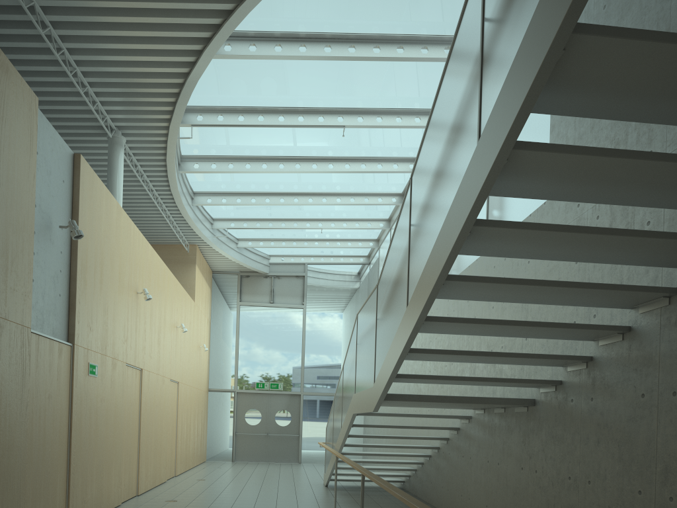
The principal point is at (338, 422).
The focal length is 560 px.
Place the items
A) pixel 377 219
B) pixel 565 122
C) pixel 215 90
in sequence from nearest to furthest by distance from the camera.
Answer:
1. pixel 565 122
2. pixel 215 90
3. pixel 377 219

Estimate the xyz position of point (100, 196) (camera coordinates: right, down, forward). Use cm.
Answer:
(-286, -271, 674)

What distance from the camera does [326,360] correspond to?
17.1 meters

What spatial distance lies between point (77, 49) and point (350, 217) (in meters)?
8.07

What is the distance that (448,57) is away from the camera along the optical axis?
3.18m

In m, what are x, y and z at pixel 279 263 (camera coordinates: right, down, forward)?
(-1.76, -4.78, 16.92)

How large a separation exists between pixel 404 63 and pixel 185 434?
345 inches

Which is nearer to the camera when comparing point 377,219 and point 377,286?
point 377,286

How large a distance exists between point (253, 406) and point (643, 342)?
548 inches

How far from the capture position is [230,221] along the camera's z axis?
44.1 ft

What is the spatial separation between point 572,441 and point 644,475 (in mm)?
969

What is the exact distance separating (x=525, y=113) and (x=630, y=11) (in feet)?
9.88

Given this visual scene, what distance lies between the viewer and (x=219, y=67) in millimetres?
7325

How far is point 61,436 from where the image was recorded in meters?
5.89

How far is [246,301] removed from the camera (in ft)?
55.5

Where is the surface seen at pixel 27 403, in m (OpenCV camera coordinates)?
(-2.78, -0.16, 5.02)

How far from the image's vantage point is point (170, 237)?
43.4 ft

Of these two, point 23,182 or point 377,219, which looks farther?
point 377,219

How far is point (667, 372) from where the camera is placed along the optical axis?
3563 mm

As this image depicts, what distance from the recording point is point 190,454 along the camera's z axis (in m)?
13.8

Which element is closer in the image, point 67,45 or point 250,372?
point 67,45

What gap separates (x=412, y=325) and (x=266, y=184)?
29.0ft

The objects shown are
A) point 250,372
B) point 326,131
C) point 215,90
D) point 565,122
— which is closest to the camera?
point 565,122
